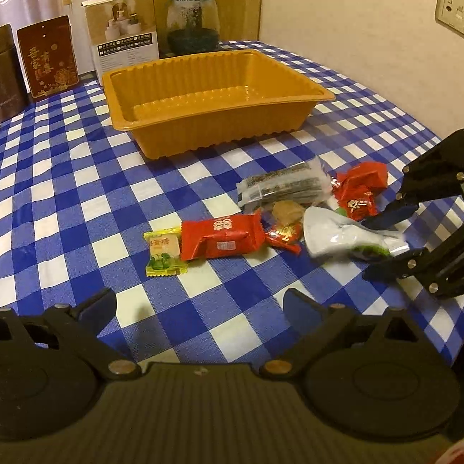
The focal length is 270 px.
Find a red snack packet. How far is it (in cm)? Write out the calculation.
Position in the image: (240, 234)
Opposite edges: (181, 242), (264, 230)
Size in the image = sqrt((264 - 181)**2 + (242 - 230)**2) = 84 px
Physical size ~ 6.4 cm
Distance = focal length * physical size / size in the image = 270 * 6.4 / 84 = 20.6 cm
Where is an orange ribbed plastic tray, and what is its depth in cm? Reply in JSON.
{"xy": [267, 105], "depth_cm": 27.2}
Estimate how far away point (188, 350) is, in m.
0.166
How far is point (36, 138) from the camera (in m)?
0.340
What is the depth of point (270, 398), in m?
0.049
